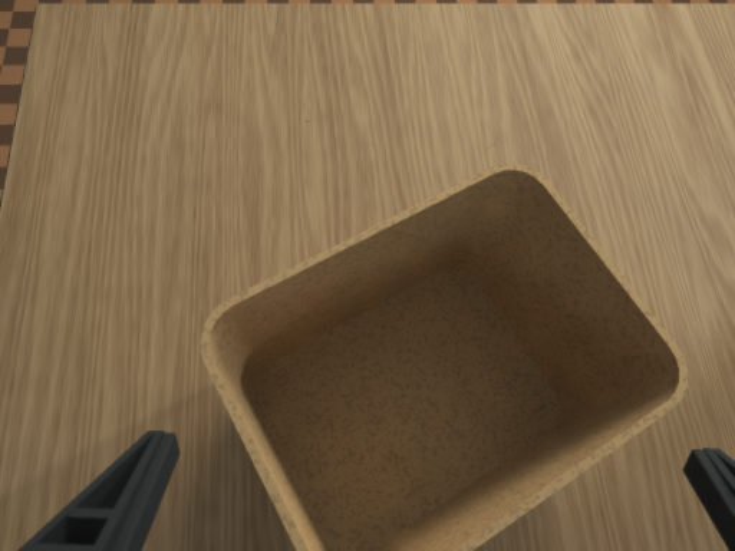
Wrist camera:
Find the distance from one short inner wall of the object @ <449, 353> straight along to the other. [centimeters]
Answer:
11
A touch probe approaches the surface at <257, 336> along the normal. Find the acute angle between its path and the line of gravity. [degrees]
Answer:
90
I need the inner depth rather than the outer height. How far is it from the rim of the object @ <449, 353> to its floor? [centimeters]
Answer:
8
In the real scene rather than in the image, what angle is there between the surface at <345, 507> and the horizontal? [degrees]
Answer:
0
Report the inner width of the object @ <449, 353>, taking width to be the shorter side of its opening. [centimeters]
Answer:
8
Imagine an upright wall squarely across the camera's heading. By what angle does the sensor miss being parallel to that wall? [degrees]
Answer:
68
